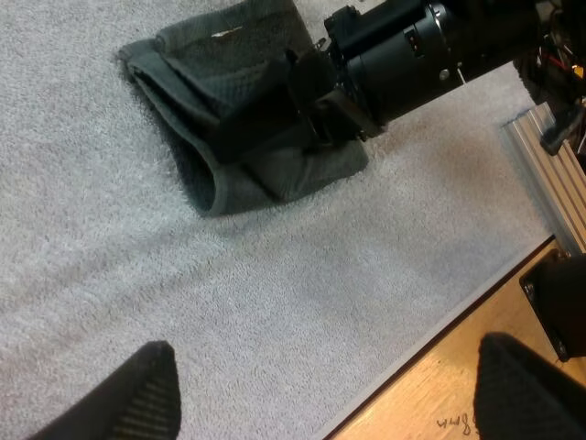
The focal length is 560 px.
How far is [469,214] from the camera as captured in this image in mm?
525

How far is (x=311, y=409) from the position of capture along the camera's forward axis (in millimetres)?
383

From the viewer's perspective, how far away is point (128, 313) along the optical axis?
335mm

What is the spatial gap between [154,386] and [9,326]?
255 millimetres

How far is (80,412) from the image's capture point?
7.2 centimetres

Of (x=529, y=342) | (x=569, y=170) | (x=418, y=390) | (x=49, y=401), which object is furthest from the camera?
(x=569, y=170)

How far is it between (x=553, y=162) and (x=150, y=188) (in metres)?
0.435

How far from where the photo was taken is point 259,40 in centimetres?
42.3

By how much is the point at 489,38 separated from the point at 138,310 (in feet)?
0.804

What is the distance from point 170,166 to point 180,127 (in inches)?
1.05

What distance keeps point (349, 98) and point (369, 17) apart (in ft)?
0.138

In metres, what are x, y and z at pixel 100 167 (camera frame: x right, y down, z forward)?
(-0.128, -0.039, 0.350)

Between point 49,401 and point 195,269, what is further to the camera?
point 195,269

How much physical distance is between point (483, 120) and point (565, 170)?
112 millimetres

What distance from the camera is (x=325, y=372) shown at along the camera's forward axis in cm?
39.7

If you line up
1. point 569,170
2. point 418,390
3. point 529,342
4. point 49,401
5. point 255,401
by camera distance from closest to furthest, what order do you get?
point 49,401 < point 255,401 < point 418,390 < point 529,342 < point 569,170

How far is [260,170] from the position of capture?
384 millimetres

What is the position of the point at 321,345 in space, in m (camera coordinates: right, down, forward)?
(0.011, 0.083, 0.401)

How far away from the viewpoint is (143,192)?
360 millimetres

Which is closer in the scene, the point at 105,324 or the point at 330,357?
the point at 105,324

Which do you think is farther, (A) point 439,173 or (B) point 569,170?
(B) point 569,170

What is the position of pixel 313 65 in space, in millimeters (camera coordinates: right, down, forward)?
(4, -77, 260)

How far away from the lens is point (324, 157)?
0.415 metres
